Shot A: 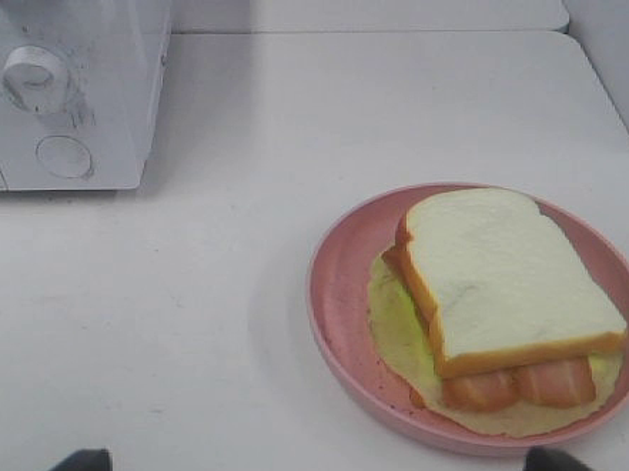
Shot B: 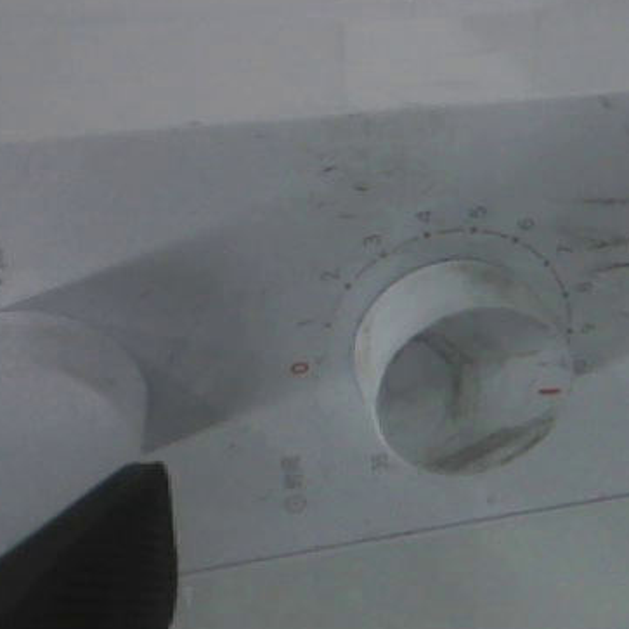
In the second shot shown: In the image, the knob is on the right.
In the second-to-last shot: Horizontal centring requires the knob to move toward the right.
